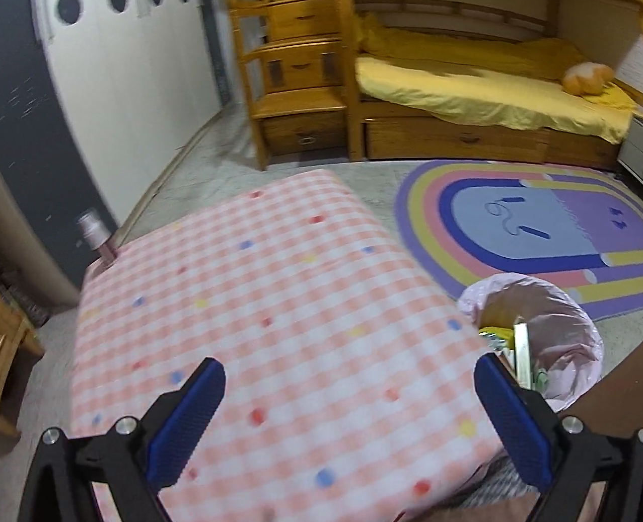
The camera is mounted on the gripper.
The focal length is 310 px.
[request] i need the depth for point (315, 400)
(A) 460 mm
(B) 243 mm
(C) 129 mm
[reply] (B)
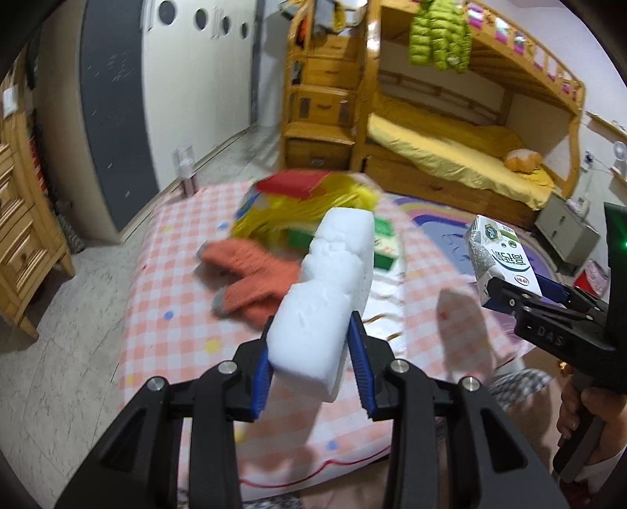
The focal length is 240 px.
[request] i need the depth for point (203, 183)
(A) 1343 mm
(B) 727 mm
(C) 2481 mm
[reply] (A)
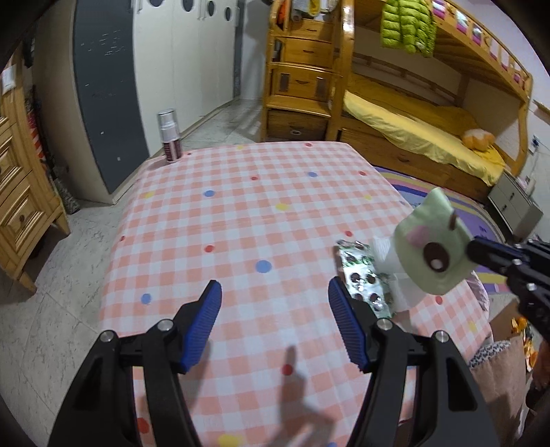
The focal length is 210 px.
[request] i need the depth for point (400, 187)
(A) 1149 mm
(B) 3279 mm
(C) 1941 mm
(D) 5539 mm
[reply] (A)
